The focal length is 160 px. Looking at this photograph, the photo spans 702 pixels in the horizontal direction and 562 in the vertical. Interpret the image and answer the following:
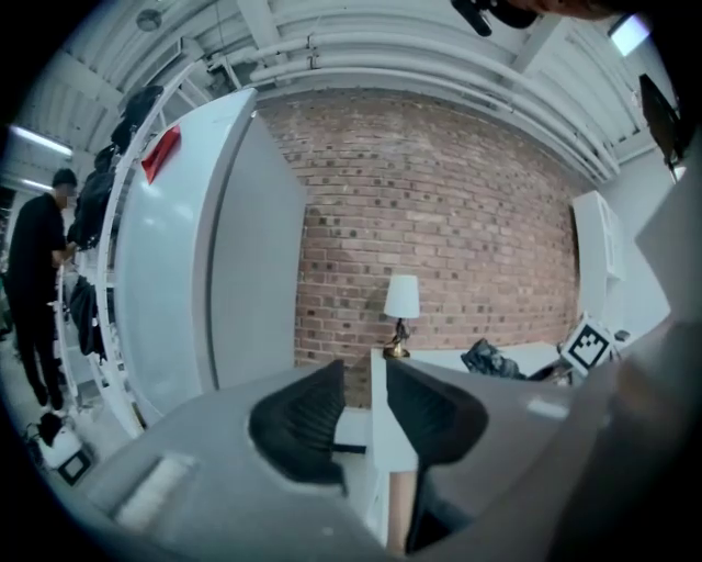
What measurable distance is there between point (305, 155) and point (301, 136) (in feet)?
0.566

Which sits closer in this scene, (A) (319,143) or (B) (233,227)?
(B) (233,227)

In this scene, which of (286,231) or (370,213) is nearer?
(286,231)

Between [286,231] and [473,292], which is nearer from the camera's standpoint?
[286,231]

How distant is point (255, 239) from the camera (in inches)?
15.72

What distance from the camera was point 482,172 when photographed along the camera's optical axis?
2.580 ft

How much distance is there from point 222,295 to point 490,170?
1447mm

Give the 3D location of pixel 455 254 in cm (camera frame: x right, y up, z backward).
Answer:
(51.8, 12.0, -79.3)

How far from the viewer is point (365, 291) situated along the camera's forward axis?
0.805m

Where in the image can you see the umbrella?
(489, 360)

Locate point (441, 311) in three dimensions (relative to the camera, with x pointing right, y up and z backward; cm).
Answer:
(43.4, -17.8, -79.2)

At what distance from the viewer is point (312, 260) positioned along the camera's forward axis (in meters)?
0.815

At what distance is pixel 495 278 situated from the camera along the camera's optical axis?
783 millimetres

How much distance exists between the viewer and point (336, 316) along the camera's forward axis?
2.650ft

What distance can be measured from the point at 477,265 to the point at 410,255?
15.48 inches

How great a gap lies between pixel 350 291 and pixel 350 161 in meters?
0.714

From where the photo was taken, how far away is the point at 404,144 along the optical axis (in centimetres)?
80.4

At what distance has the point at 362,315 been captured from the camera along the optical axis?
804 mm
